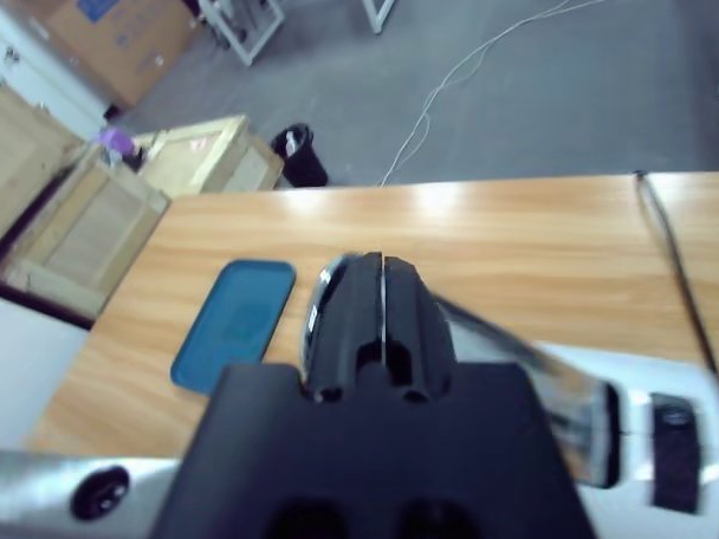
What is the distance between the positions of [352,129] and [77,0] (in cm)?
327.3

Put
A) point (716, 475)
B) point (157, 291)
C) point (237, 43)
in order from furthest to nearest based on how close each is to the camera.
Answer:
point (237, 43) → point (157, 291) → point (716, 475)

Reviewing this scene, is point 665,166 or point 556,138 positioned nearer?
point 665,166

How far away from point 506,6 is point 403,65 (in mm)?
683

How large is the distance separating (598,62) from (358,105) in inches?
48.96

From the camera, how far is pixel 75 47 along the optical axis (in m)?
3.334

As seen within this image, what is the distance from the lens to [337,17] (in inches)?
116.31

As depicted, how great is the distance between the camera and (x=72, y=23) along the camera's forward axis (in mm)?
3267

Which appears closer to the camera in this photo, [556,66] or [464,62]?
[556,66]

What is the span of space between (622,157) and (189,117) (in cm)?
318.2

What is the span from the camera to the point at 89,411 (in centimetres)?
61.8

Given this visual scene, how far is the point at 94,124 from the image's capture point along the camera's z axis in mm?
3952

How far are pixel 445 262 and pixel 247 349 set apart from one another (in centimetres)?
32.6

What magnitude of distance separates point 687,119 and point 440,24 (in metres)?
1.592

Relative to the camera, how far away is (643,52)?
149.1cm

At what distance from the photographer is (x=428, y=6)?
245.2cm

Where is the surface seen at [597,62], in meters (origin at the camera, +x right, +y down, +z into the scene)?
(1.084, -0.946, 1.570)

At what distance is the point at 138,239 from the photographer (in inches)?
41.75

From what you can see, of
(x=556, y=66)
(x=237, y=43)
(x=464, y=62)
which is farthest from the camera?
(x=237, y=43)

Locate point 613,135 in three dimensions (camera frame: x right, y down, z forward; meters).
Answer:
(0.993, -0.527, 1.347)

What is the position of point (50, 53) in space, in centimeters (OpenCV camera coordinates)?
(-306.0, -213.8, 351.9)

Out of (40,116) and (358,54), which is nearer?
(40,116)

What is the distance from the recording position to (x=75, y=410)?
2.078ft
